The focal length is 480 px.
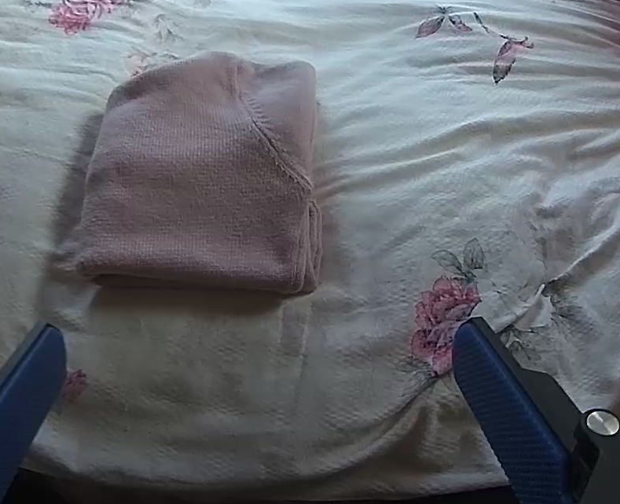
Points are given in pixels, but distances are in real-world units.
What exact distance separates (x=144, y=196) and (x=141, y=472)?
0.811 ft

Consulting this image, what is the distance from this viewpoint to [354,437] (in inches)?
15.24

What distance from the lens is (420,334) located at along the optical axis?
0.41 metres

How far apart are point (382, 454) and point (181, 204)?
281 mm

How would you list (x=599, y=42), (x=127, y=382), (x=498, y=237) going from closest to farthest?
(x=127, y=382) → (x=498, y=237) → (x=599, y=42)

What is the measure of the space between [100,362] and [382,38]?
0.54 metres

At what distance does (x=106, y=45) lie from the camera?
0.55 m

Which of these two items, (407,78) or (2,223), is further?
(407,78)

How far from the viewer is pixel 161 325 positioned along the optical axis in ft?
1.31

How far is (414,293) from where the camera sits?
42.4 cm

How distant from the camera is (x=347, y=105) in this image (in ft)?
1.75

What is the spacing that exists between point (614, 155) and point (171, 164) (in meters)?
0.55

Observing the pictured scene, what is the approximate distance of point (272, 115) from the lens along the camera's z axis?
0.45 meters

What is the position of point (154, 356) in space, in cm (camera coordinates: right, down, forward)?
(-13.0, 9.2, 39.1)

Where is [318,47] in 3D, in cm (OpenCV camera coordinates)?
(1.5, -27.2, 60.3)

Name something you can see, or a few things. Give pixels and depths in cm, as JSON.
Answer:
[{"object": "mauve knit garment", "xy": [205, 175], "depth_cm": 41.7}, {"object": "white floral bedspread", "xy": [456, 151], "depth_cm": 50.6}]

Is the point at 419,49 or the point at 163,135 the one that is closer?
the point at 163,135

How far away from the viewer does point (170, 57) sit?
56.8 centimetres
